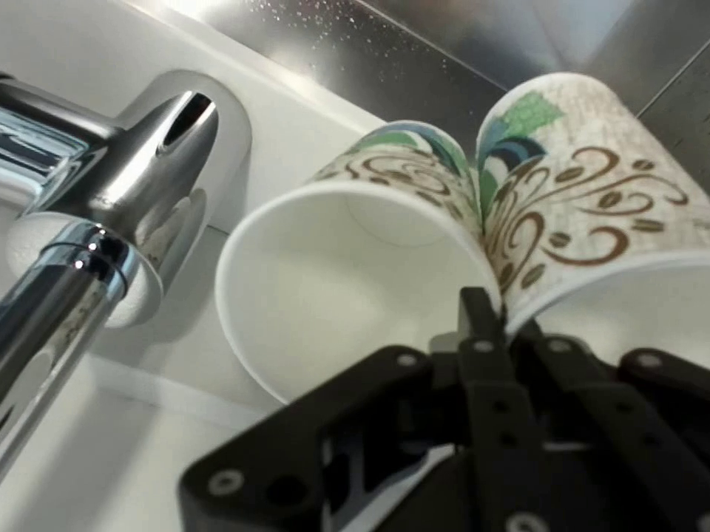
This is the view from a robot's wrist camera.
Report the depth value at pixel (248, 470).
That's 8.8 centimeters.
Which would the camera see as farther away: pixel (572, 340) or pixel (279, 186)?
Pixel (279, 186) is further.
whether pixel (549, 478) is farther from the viewer than pixel (100, 76)
Write 1 for yes and 0 for no.
0
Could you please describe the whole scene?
Two patterned paper cups lie side by side on a white surface with their open ends facing the camera, and a black gripper reaches in to their rims. A shiny chrome faucet or tap fitting is on the left, and a metallic surface with some droplets or specks is at the top.
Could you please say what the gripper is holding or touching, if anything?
Apparently the rims of the paper cups.
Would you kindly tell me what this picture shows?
It shows a black gripper at the rims of two decorated paper cups beside a chrome faucet-like fixture.
Is the faucet-side cup located at (363, 258) or the point located at (623, 211) the nearer one?
The point located at (623, 211) is nearer the lens.
